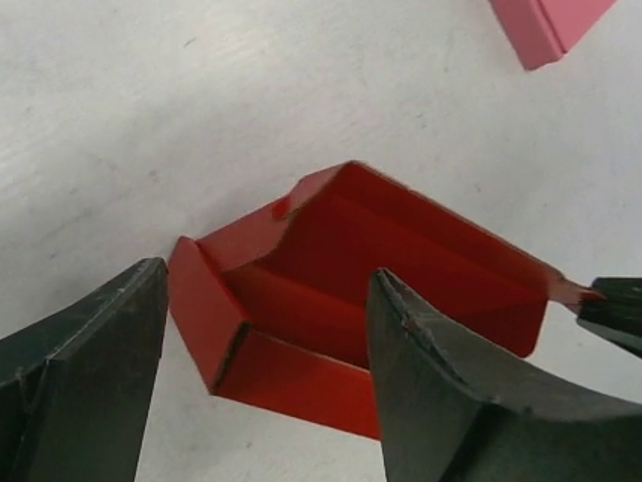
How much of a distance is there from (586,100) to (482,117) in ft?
0.327

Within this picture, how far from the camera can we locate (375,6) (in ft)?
0.976

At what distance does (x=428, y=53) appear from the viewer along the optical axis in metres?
0.317

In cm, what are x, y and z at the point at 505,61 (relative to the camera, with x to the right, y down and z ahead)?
(10.8, -10.6, 35.0)

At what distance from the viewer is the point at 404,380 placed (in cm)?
10.3

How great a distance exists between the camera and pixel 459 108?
330mm

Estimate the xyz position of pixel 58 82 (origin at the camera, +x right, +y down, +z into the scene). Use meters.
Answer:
(-0.099, -0.060, 0.215)

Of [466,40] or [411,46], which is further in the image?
[466,40]

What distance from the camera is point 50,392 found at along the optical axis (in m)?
0.079

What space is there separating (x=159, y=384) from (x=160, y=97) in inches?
4.58

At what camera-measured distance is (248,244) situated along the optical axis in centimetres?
19.9

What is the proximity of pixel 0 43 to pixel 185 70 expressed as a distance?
7.1 centimetres

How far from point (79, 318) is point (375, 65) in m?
0.231

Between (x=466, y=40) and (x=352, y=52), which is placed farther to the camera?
(x=466, y=40)

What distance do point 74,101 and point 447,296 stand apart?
0.163 meters

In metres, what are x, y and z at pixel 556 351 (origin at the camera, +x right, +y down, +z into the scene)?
(0.143, 0.067, 0.373)

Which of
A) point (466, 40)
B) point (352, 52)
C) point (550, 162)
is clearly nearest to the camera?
point (352, 52)

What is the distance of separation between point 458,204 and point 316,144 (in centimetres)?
9.6

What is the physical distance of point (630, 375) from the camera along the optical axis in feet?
1.367

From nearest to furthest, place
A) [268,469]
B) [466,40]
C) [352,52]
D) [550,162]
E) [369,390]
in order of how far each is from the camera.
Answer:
[369,390] → [268,469] → [352,52] → [466,40] → [550,162]

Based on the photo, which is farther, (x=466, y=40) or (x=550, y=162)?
(x=550, y=162)

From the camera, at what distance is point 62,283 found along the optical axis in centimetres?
21.7

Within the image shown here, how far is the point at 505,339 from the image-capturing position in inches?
9.30
